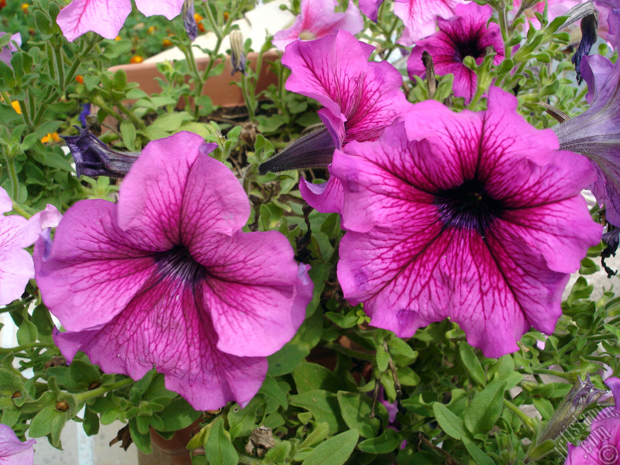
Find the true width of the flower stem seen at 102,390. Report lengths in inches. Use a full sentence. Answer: In reality, the flower stem seen at 102,390 is 0.1 inches wide.
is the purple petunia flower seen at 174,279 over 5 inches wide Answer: Nope.
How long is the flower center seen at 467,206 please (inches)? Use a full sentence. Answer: Along its longest axis, the flower center seen at 467,206 measures 0.8 inches.
